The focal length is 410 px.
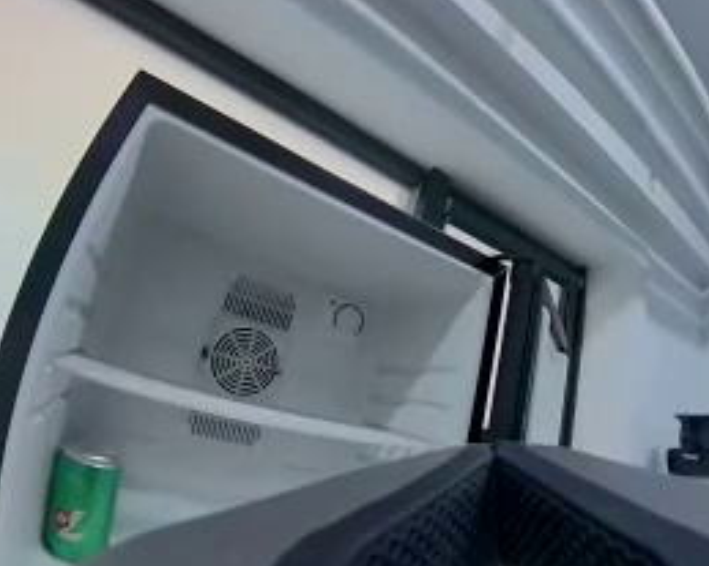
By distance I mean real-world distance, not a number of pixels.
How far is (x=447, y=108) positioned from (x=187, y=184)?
849 millimetres

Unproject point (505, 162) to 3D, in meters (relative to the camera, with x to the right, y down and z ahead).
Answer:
(0.448, -0.369, 1.157)

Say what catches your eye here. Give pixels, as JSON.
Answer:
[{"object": "shelf", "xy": [258, 414]}, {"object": "can", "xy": [80, 501]}]

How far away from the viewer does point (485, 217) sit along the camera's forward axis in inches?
55.75

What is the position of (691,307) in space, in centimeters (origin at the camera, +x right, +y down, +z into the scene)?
(185.1, 19.7, 180.6)

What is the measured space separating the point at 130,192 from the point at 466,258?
0.327 m

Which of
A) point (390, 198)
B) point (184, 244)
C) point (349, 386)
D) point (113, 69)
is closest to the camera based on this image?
point (184, 244)

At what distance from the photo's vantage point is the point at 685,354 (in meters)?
1.698

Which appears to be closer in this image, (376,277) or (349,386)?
(376,277)

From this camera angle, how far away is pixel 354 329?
1.940ft

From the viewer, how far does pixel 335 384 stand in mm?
572

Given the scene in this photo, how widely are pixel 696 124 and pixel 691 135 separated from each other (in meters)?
0.119

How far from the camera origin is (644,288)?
4.800ft

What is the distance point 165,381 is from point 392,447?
269 mm

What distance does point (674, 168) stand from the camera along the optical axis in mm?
1141

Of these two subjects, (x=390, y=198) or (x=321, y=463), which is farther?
(x=390, y=198)

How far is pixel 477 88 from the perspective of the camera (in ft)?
3.609

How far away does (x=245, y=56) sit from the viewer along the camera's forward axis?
3.472 ft
